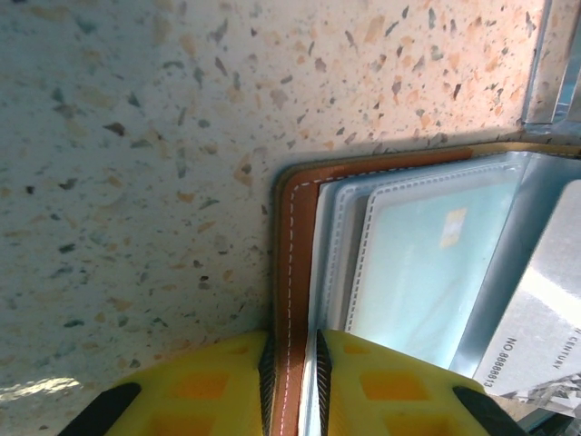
range to the spot at pixel x=145, y=304: 7.0cm
range to the spot at pixel x=464, y=29: 7.8cm
range to the spot at pixel x=164, y=352: 7.7cm
